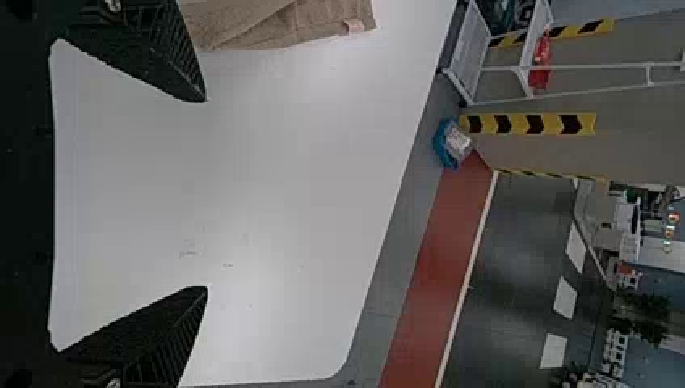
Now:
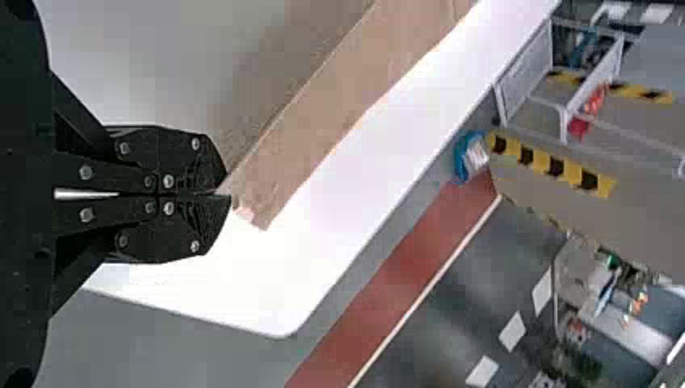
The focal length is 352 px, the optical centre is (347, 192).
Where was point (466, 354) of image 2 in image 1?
[529, 339]
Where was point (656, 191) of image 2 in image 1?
[636, 108]
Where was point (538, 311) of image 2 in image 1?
[580, 268]
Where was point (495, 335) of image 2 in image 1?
[549, 308]
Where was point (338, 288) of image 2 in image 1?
[377, 318]
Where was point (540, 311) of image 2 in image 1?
[582, 267]
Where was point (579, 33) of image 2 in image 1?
[502, 0]
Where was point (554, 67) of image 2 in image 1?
[494, 36]
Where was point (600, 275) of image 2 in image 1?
[623, 211]
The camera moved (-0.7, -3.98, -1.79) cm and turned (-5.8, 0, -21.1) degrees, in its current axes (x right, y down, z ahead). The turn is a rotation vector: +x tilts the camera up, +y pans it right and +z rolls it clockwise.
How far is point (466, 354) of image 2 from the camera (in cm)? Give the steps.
In image 1: (529, 339)
Lens distortion: small
Without the rotation = (529, 339) rotated by (5.8, 0, 21.1) degrees = (465, 352)
Parallax in y = 352 - 354 = -2 px, too small to triangulate
Depth by eye ≈ 489.3 cm
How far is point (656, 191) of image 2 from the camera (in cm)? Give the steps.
In image 1: (636, 108)
Lens distortion: small
Without the rotation = (636, 108) rotated by (5.8, 0, 21.1) degrees = (658, 183)
Parallax in y = 183 - 191 = -8 px, too small to triangulate
Depth by eye ≈ 179.4 cm
